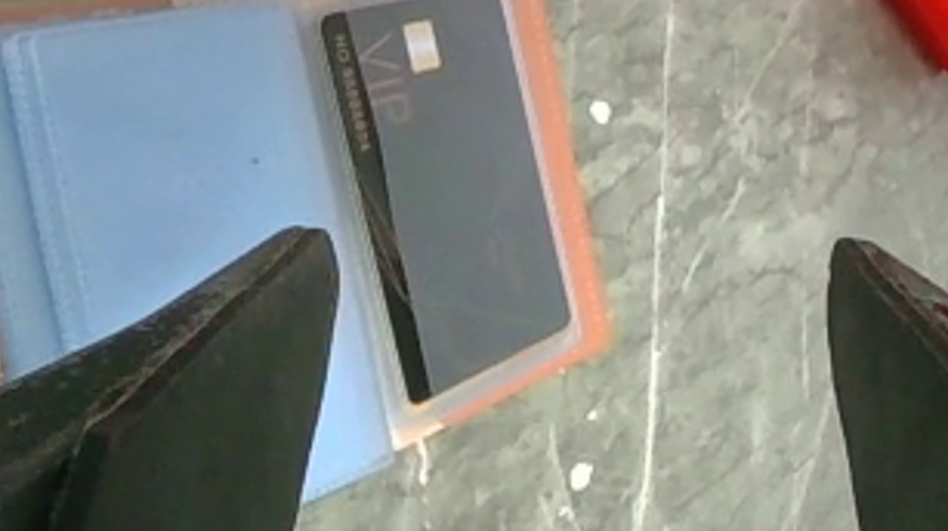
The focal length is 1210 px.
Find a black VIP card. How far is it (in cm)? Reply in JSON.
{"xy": [424, 66], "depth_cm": 27.0}
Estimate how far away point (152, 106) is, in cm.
21.7
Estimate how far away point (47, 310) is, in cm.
20.1
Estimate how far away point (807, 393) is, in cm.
38.5
